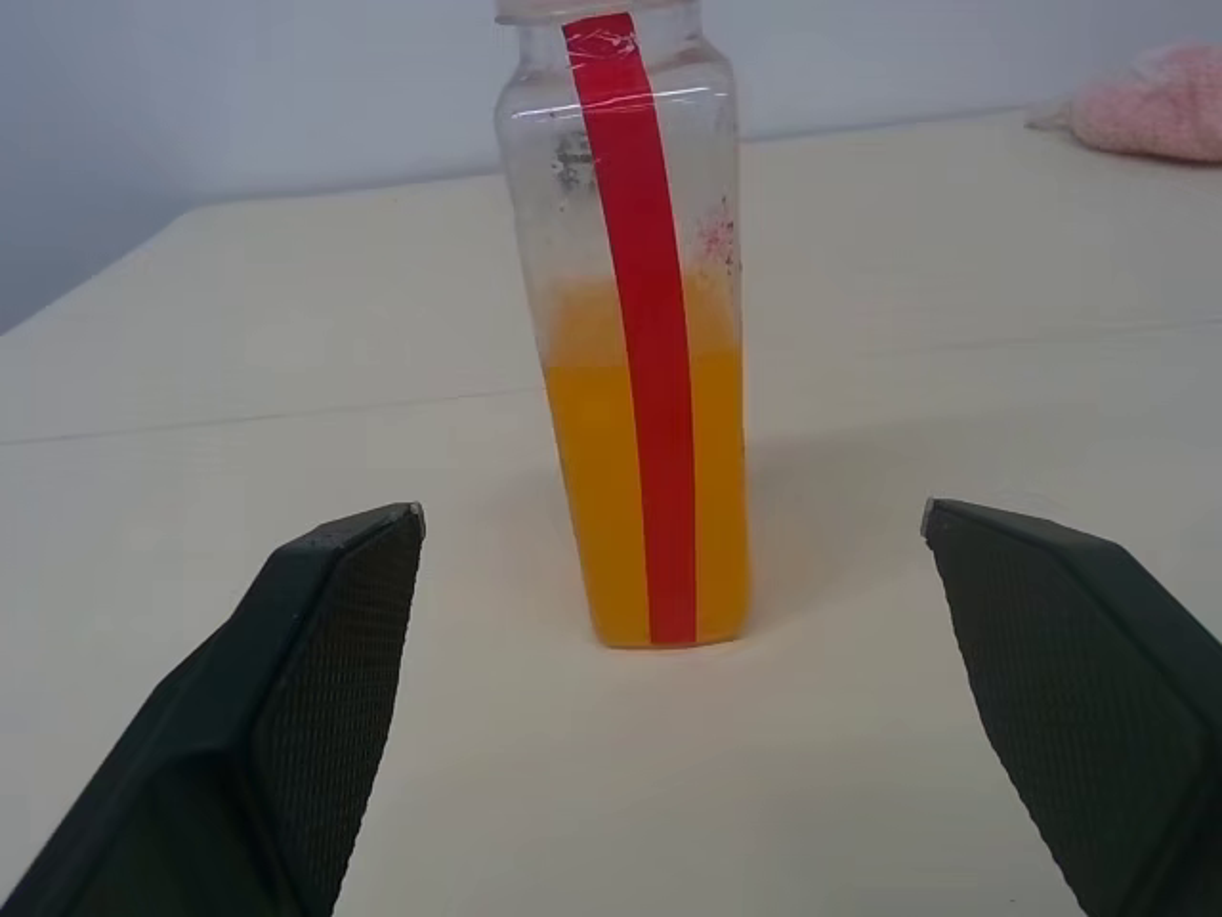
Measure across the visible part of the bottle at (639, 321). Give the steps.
True size: about 4.2 cm
Edges: (535, 325), (739, 319)
Apparent size = sqrt((739 - 535)^2 + (325 - 319)^2) = 204 px
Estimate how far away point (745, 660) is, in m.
0.192
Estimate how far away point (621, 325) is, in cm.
15.4
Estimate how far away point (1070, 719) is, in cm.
7.2
